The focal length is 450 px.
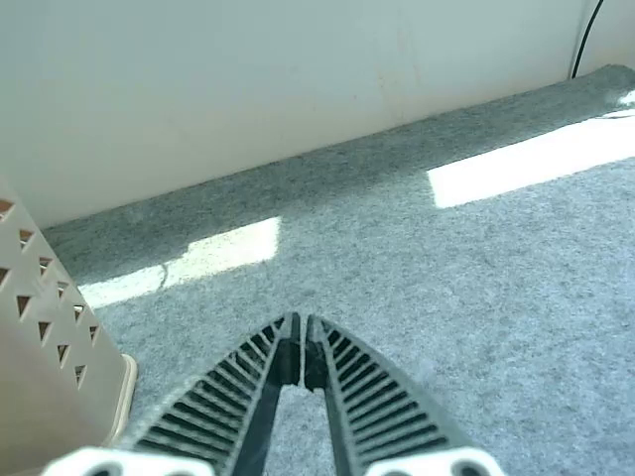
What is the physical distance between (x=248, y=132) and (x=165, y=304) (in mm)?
203

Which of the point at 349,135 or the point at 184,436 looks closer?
the point at 184,436

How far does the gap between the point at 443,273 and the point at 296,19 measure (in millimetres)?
263

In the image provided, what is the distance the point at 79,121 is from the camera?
39.5 centimetres

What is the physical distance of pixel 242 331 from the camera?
28.3 centimetres

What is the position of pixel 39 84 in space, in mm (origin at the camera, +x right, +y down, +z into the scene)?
(-240, -127, 370)

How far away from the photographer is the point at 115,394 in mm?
248

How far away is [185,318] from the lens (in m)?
0.301

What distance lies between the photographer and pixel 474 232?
32.4 cm

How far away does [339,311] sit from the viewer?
0.283 m

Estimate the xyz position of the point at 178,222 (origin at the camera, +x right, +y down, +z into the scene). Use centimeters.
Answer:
(-13.5, -1.4, 40.3)

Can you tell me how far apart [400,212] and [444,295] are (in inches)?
3.88

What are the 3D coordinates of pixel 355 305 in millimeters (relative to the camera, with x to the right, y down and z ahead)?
(17, 43, 285)

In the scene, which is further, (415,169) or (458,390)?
(415,169)

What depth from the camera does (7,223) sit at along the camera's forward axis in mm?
188

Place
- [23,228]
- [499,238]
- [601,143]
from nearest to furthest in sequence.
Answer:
[23,228] < [499,238] < [601,143]

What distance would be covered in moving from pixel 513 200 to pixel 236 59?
267 mm

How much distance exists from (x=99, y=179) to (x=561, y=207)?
40.3 cm

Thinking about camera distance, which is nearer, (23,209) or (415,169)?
(23,209)

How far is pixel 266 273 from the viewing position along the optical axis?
32.6cm

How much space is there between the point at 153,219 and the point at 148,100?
107mm

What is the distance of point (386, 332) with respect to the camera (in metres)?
0.263

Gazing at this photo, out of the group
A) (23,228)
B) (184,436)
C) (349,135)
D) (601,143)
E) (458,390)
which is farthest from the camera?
(349,135)
